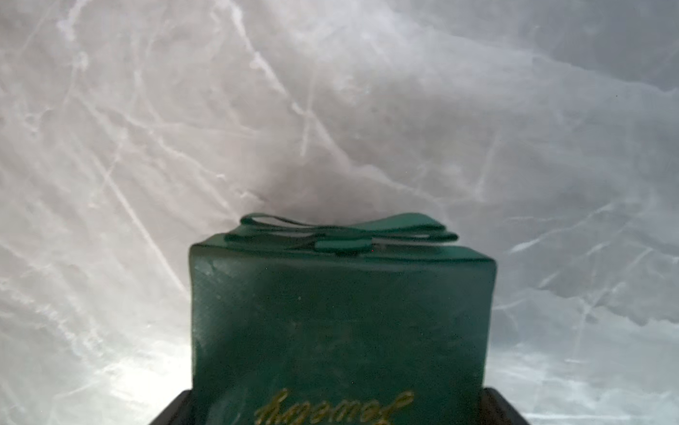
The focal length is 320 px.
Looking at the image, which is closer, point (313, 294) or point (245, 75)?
point (313, 294)

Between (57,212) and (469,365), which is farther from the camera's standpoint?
(57,212)

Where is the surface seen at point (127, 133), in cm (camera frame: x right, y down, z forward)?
(-7.9, -2.7, 12.1)

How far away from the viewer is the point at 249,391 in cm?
8.8

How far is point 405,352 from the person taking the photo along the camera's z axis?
0.089 meters

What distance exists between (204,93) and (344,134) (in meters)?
0.054

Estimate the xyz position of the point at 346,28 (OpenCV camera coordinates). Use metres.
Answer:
(0.002, -0.062, 0.120)

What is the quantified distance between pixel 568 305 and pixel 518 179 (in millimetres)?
50

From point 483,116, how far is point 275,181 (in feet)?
0.264

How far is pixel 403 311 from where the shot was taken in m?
0.087

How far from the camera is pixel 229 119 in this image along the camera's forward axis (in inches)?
4.78

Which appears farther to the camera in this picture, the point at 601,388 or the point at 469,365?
the point at 601,388

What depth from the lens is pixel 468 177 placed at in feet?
0.402

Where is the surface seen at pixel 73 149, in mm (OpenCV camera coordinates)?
(-100, -22, 122)

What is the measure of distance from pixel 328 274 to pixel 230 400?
4.3 cm

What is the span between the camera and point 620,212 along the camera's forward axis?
0.404 ft

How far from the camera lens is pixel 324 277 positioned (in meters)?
0.086

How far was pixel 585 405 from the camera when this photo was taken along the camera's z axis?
127mm

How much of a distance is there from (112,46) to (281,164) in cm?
7.3

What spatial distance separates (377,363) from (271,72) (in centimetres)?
9.9

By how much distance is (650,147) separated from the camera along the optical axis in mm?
122
